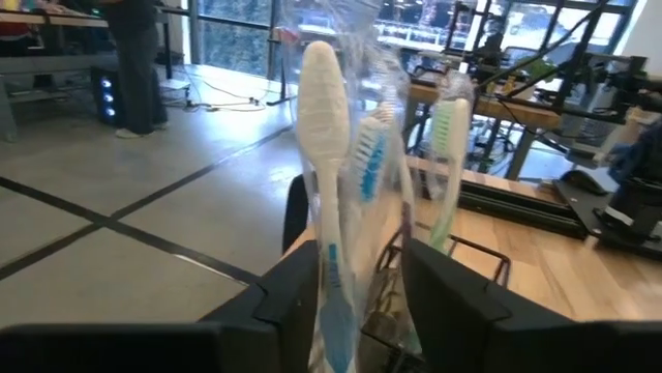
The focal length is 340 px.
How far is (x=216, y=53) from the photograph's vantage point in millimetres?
4995

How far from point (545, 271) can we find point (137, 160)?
2702 mm

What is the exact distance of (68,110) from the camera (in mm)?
3207

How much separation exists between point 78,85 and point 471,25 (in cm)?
354.8

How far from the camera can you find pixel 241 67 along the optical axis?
16.184 feet

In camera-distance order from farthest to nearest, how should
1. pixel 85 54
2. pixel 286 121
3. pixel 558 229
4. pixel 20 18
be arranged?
pixel 286 121 → pixel 85 54 → pixel 20 18 → pixel 558 229

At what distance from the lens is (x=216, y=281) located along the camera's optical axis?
58.59 inches

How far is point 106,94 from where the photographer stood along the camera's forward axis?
2842 mm

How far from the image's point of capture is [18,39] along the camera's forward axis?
7.731 feet

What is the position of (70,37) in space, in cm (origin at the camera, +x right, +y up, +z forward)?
(-215.0, 124.3, 271.4)

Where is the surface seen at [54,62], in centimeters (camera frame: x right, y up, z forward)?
(-212.0, 96.5, 251.8)

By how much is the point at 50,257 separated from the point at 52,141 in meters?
1.55

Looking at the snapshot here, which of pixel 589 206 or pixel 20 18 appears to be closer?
pixel 589 206

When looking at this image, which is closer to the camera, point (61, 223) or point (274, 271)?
point (274, 271)

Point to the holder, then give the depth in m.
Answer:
(476, 258), 0.397 m

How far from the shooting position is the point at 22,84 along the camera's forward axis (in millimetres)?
2599

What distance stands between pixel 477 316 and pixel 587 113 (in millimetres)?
1958

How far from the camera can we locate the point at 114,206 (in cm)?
189.9
